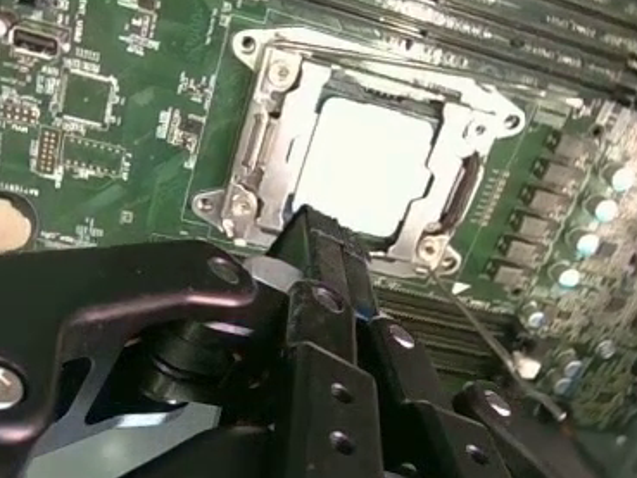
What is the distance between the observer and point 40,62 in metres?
0.215

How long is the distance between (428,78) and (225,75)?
0.220ft

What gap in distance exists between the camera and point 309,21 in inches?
8.67

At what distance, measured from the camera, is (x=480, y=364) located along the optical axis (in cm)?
28.5

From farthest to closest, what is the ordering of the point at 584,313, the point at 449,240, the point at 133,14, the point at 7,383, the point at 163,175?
the point at 584,313
the point at 449,240
the point at 163,175
the point at 133,14
the point at 7,383

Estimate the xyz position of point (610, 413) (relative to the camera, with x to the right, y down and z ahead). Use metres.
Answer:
(0.131, 0.079, 0.310)

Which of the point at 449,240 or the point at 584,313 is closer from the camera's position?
the point at 449,240

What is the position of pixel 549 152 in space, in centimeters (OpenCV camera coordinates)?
(8.2, -3.0, 25.1)

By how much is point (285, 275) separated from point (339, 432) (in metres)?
0.055

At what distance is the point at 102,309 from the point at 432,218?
17.4 centimetres

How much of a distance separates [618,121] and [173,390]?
203mm

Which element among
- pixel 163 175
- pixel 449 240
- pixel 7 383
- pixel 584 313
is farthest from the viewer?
pixel 584 313

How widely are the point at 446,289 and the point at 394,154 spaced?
63 millimetres

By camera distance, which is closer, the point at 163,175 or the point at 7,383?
the point at 7,383

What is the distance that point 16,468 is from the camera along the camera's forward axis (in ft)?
0.225

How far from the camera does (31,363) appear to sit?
0.074m

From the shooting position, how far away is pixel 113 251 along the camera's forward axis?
10.3cm

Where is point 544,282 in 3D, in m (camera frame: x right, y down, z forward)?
(0.089, 0.017, 0.275)

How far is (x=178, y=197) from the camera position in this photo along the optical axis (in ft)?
0.786

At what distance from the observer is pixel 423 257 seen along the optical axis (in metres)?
0.255

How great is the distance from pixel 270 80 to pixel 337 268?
9.5 cm

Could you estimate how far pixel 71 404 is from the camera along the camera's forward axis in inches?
3.62

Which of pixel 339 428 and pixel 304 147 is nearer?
pixel 339 428
